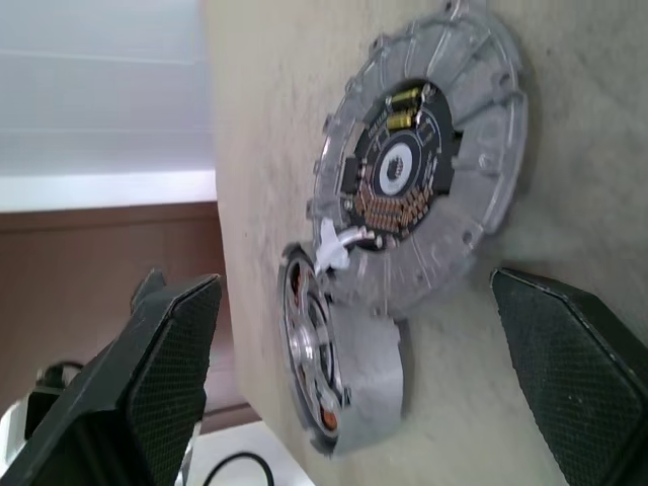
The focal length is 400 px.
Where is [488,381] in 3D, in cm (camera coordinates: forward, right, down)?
(10.7, 4.5, 3.8)

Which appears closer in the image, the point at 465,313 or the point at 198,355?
the point at 198,355

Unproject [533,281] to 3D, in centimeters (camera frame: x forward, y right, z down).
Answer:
(8.4, 4.5, 0.8)

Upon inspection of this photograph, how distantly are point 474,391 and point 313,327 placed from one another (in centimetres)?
7.5

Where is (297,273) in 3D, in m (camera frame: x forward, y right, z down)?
(0.189, -0.011, 0.015)

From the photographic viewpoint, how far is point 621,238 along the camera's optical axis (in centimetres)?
8.0

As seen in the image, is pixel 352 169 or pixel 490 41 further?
pixel 352 169

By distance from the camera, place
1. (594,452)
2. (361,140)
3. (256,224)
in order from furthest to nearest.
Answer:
(256,224), (361,140), (594,452)

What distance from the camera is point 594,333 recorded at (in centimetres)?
6.6

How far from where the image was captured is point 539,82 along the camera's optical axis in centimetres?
8.9

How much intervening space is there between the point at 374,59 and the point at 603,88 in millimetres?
79

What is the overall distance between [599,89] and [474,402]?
85mm

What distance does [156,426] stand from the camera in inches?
2.51

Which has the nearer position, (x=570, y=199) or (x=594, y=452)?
(x=594, y=452)

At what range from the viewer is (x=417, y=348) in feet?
0.463

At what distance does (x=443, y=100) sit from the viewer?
10.7 centimetres

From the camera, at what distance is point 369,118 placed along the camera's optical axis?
0.147m

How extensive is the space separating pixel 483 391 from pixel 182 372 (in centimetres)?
8.1

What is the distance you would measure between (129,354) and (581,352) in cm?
7.5

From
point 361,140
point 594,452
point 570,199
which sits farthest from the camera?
point 361,140

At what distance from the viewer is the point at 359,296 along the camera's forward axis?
136mm

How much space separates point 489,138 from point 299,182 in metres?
0.180

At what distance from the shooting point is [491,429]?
4.27 inches
